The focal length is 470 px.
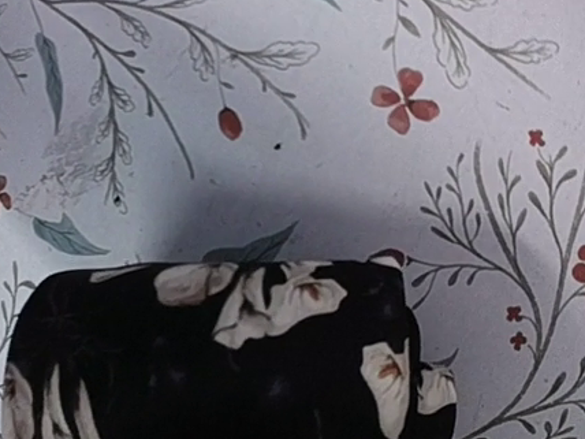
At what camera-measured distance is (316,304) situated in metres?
0.071

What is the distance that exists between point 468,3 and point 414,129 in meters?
0.032

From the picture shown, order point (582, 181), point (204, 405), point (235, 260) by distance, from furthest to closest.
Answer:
point (235, 260), point (582, 181), point (204, 405)

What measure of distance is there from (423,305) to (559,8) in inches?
2.97

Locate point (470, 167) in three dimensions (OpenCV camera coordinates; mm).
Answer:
(39, -11, 97)

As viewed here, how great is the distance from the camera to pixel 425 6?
96 millimetres

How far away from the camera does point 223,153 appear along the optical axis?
0.113 meters

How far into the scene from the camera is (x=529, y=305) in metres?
0.095

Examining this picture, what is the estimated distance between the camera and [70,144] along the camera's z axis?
0.416 ft

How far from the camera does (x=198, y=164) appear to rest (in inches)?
4.53

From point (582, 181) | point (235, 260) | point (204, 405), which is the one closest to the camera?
point (204, 405)

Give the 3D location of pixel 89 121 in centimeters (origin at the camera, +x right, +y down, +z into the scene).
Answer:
(-5.8, -2.9, 12.4)

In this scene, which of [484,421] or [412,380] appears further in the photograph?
[484,421]

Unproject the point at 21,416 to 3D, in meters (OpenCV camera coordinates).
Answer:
(-0.045, 0.033, 0.064)

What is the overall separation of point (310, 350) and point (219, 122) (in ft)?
0.219

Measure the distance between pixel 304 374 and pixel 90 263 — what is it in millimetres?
89

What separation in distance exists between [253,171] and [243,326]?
0.051m

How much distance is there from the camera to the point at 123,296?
7.5 cm

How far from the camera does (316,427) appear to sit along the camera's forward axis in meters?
0.061

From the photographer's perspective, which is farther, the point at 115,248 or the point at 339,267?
the point at 115,248

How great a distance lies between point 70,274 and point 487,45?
9.9 cm

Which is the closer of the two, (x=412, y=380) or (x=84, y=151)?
(x=412, y=380)

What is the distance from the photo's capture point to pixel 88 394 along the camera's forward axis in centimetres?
6.4
